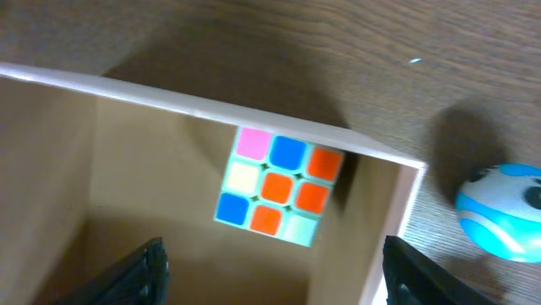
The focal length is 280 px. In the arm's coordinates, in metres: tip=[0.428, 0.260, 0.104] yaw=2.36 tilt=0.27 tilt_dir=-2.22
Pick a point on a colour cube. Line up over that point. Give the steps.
Colour cube: pixel (282, 169)
Going straight down, the gripper lands at: (272, 200)
Gap right in the picture ≈ 0.006 m
Gap up in the picture ≈ 0.017 m
Picture right, in the arm's axes = (cos(yaw), sin(yaw)) = (cos(2.36), sin(2.36)) = (-0.710, 0.704)
Picture up, in the arm's axes = (-sin(yaw), cos(yaw)) = (-0.704, -0.710)
Move = gap right * picture right + gap up * picture up = 0.006 * (-0.710, 0.704) + 0.017 * (-0.704, -0.710) = (-0.016, -0.008) m
Target = tip + move = (0.428, 0.260) + (-0.016, -0.008) = (0.412, 0.252) m
Distance to move = sqrt((-0.016)^2 + (-0.008)^2) = 0.018 m
Lined up already (within 0.02 m)? 0.018 < 0.02, so yes
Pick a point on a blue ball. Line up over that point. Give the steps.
Blue ball: pixel (499, 198)
Going straight down, the gripper lands at: (272, 200)
Gap right in the picture ≈ 0.129 m
Gap up in the picture ≈ -0.001 m
Picture right, in the arm's axes = (cos(yaw), sin(yaw)) = (cos(2.36), sin(2.36)) = (-0.710, 0.704)
Picture up, in the arm's axes = (-sin(yaw), cos(yaw)) = (-0.704, -0.710)
Move = gap right * picture right + gap up * picture up = 0.129 * (-0.710, 0.704) + (-0.001) * (-0.704, -0.710) = (-0.091, 0.092) m
Target = tip + move = (0.428, 0.260) + (-0.091, 0.092) = (0.337, 0.352) m
Distance to move = sqrt((-0.091)^2 + 0.092^2) = 0.129 m
Lined up already (within 0.02 m)? 0.129 >= 0.02, so no
